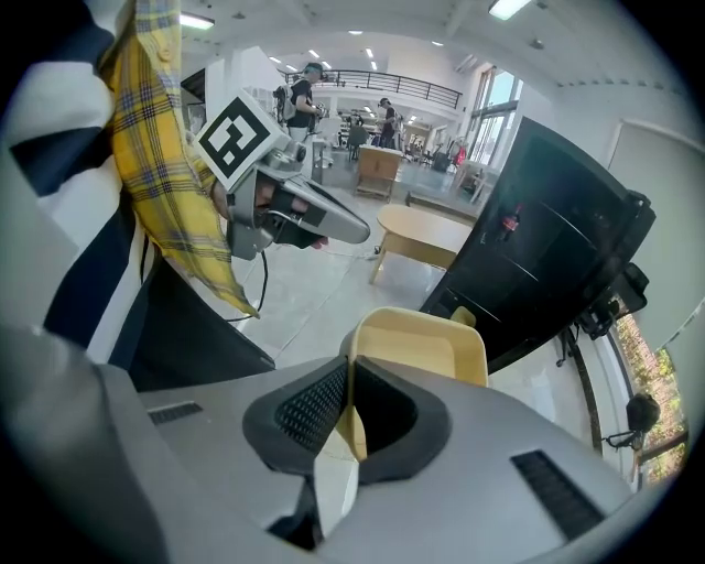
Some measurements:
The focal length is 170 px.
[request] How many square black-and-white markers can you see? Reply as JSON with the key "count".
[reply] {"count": 1}
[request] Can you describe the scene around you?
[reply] I'm in a bright, white-walled indoor space with a glossy tiled floor and a railed upper level at the back. My gripper is holding a pale yellow open container, and someone in a plaid shirt is beside me with another gripper device. Tables, a large black panel-like object and a few people are further off.
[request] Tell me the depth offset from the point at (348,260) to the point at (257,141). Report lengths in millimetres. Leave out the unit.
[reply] -1096
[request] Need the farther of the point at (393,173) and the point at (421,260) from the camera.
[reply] point at (393,173)
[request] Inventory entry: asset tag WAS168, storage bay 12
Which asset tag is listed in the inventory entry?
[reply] WAS168
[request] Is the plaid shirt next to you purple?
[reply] No, it's mostly yellow.
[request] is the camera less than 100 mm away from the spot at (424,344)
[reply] No
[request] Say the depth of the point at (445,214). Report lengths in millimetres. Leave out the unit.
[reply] 2058
